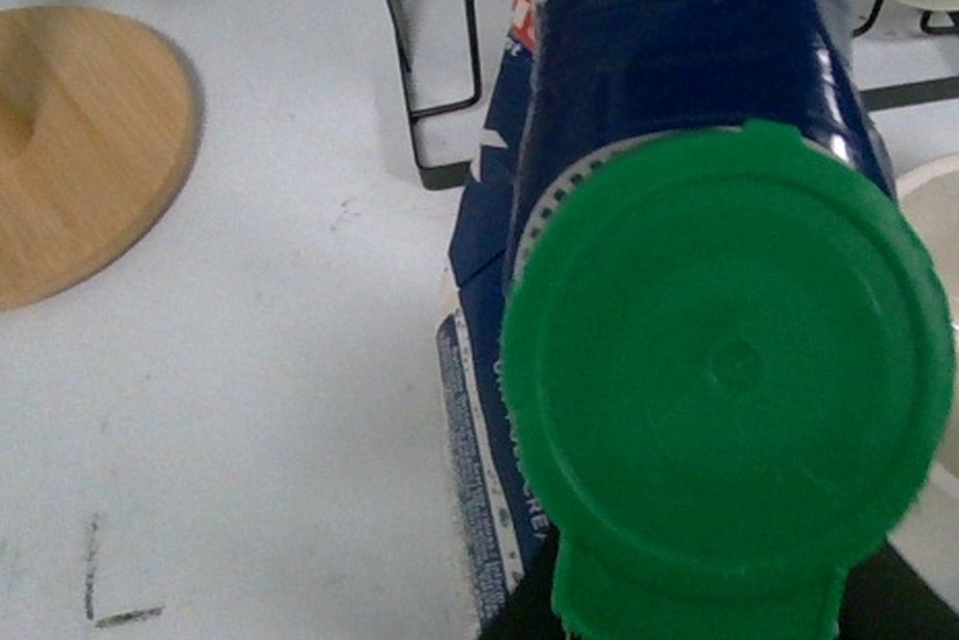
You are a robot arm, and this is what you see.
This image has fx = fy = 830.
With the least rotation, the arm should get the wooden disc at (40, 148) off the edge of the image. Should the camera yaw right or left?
right

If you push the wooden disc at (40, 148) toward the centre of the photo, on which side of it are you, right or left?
left

